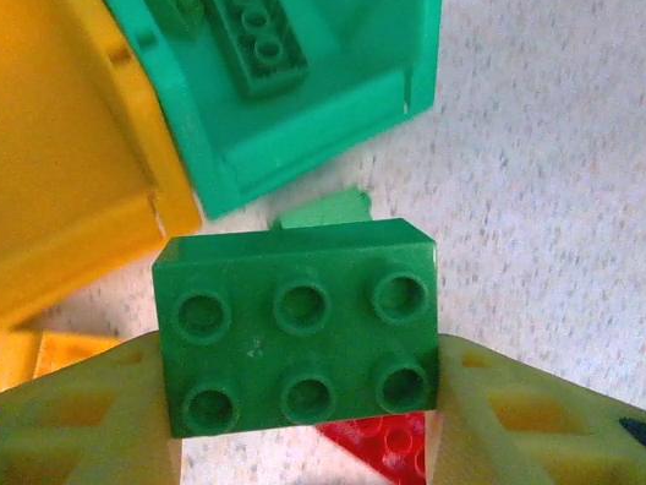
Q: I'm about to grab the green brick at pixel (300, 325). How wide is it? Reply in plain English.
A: 0.048 m
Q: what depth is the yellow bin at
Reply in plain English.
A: Depth: 0.211 m.
